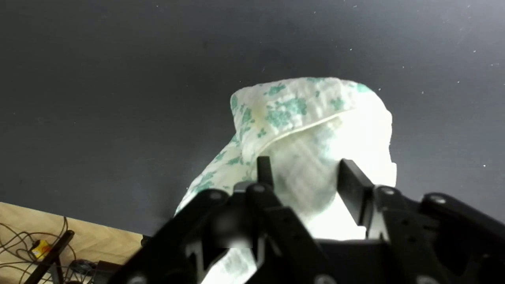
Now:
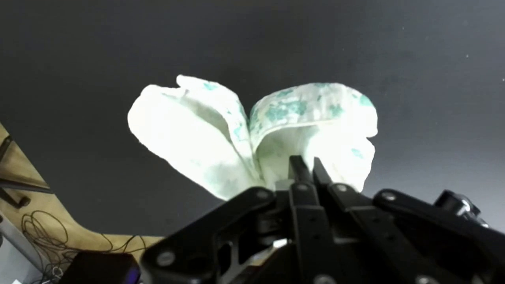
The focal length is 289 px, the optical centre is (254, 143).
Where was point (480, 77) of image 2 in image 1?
[358, 77]
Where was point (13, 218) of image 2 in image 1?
out of view
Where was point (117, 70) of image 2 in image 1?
out of view
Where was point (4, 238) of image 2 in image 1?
out of view
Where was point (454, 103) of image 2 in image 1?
hidden
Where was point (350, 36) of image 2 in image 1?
out of view
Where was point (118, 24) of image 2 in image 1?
out of view
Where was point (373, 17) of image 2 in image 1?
out of view
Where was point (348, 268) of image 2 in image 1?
on the gripper
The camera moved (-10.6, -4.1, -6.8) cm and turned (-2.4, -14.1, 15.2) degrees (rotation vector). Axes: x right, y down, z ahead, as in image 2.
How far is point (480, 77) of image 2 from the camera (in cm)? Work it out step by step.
Same point in image 1: (358, 77)
Lens distortion: small
With the camera's turn undone = (358, 77) rotated by (2.4, 14.1, -15.2) degrees = (422, 16)
Shift in y = 16 − 77 = -61 px
Pixels from centre = 16 − 143 = -127 px
Depth = (focal length × move down − pixels from centre × move ahead) ÷ shift = (289 × (-4.1) − (-127) × (-6.8)) ÷ (-61) = (-1184.9 − 863.6) ÷ (-61) = -2048.5 ÷ (-61) = 33.6 cm
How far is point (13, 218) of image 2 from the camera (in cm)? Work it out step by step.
Same point in image 1: out of view, so can't triangulate
Depth ≈ 213.4 cm
